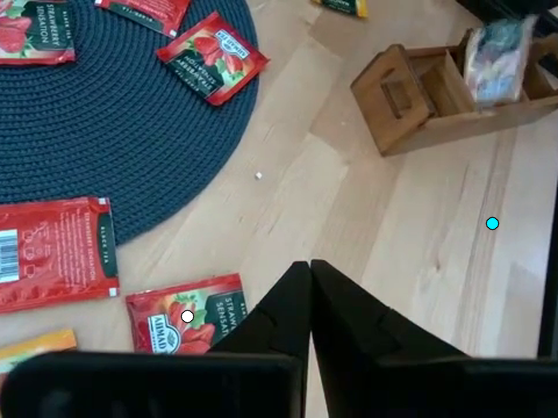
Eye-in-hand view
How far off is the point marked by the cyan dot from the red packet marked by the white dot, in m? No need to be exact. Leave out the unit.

0.31

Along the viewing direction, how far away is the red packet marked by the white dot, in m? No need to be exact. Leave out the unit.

0.24

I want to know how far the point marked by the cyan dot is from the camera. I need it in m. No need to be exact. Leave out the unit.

0.38

